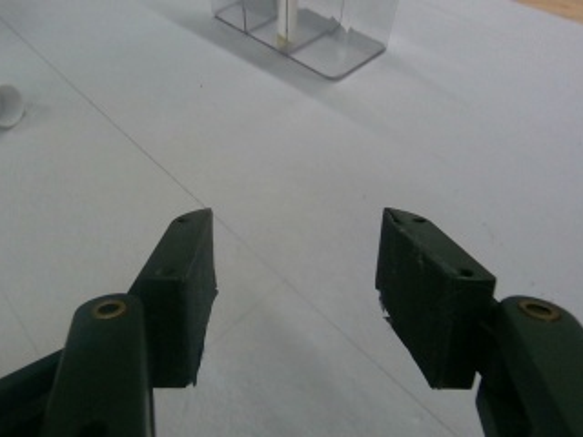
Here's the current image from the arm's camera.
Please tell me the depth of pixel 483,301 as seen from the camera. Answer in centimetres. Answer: Approx. 7.4 cm
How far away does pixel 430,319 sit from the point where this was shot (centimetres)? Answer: Approx. 8.1 cm
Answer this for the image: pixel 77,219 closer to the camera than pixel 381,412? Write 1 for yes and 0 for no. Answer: 0
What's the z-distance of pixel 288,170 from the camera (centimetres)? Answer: Approx. 20.8 cm
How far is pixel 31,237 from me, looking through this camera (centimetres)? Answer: Approx. 17.8 cm
